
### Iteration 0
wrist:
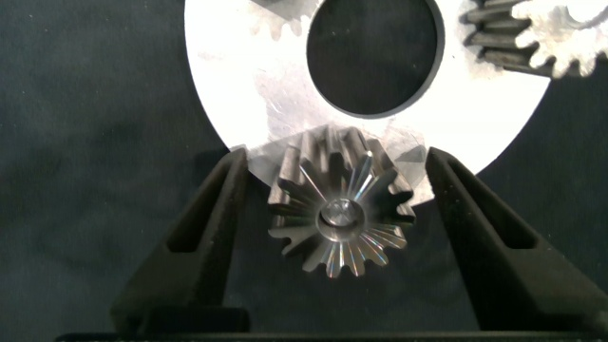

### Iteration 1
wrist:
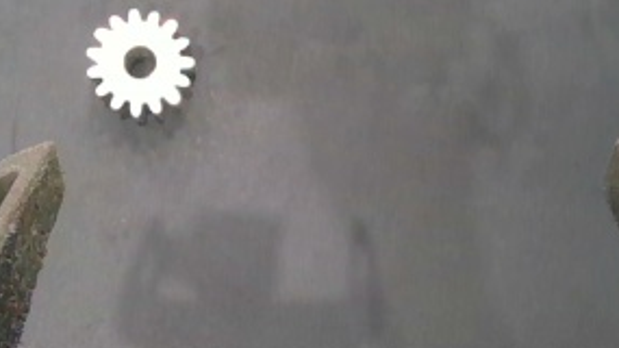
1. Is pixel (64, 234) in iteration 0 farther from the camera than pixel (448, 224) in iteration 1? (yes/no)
no
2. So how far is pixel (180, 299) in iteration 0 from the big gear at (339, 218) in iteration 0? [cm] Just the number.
5.7
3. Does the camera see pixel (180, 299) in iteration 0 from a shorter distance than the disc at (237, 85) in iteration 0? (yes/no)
yes
